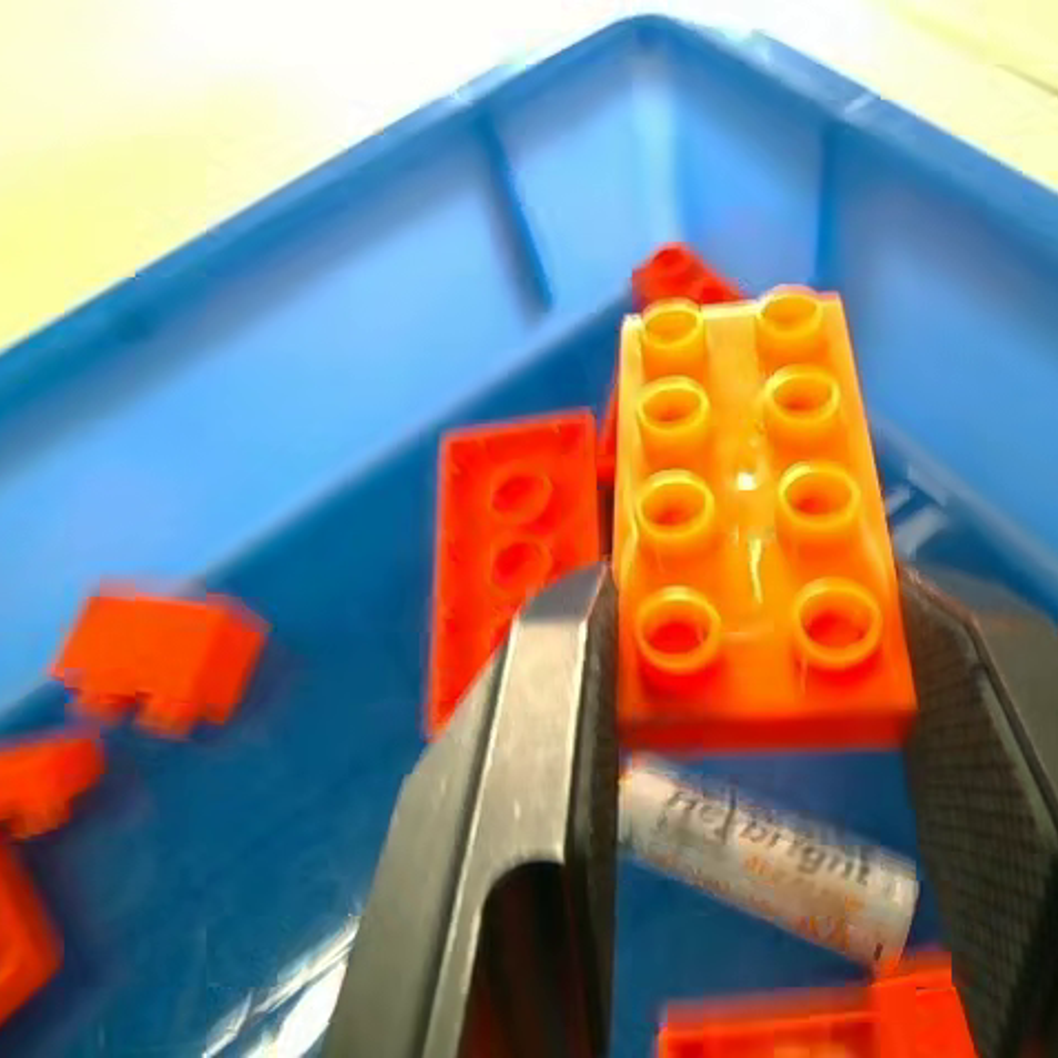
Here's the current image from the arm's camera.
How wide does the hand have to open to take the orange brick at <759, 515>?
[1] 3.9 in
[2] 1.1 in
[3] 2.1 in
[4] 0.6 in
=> [2] 1.1 in
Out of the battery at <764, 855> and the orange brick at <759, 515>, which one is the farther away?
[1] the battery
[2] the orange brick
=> [1] the battery
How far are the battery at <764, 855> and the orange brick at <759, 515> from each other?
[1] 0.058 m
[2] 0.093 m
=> [1] 0.058 m
